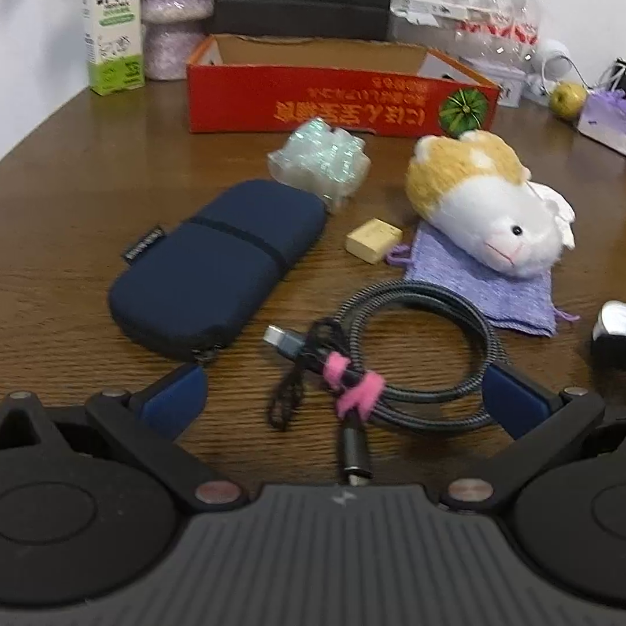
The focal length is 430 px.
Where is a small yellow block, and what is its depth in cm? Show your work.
Pixel: (374, 238)
Opposite edges: (360, 226), (386, 253)
Size in the image = sqrt((386 - 360)^2 + (253 - 226)^2) = 37 px
Physical size: about 2.4 cm
Depth = focal length * physical size / size in the image = 430 * 2.4 / 37 = 27.9 cm
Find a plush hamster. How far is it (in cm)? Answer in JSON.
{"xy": [470, 186], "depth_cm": 25.3}
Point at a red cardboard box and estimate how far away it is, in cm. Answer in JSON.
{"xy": [246, 84], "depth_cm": 37.7}
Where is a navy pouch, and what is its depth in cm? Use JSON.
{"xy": [191, 285], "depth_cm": 19.0}
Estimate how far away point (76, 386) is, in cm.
16.4
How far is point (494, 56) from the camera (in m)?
0.68
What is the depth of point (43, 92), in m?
0.62
